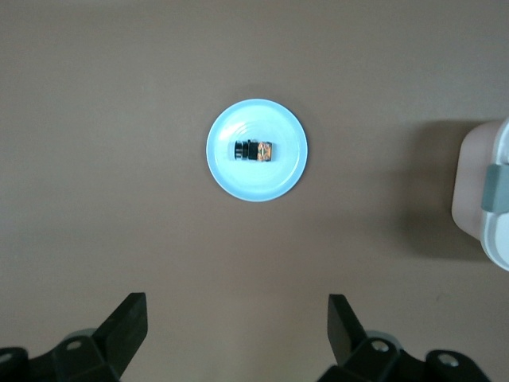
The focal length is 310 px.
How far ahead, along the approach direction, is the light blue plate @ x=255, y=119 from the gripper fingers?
414 millimeters

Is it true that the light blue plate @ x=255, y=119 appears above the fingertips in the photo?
Yes

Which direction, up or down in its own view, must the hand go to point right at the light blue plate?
Up

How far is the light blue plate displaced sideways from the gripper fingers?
7 millimeters to the right

